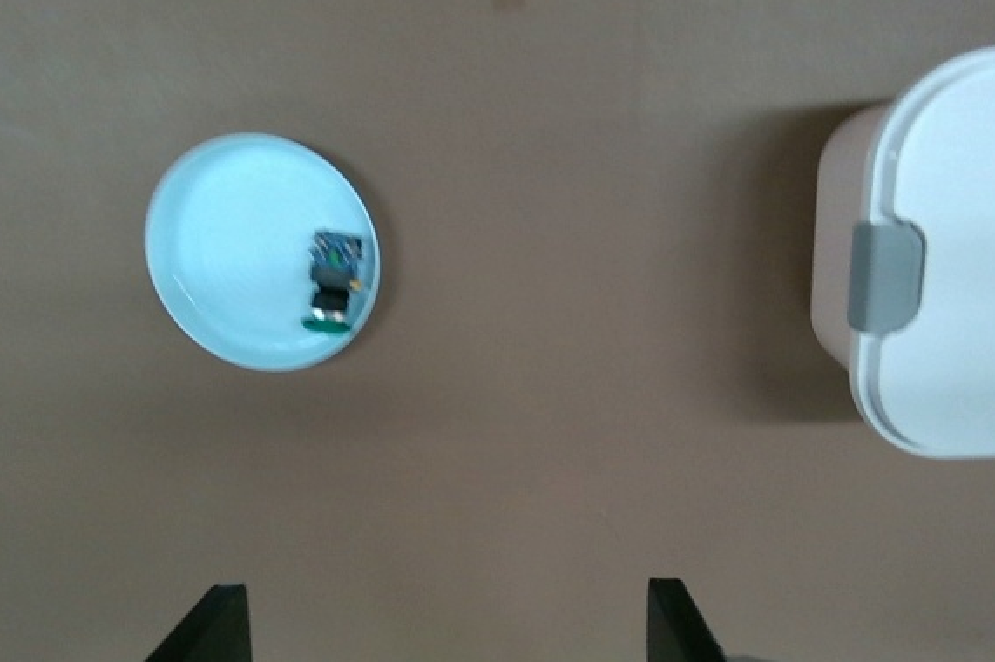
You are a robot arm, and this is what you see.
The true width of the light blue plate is 0.183m.
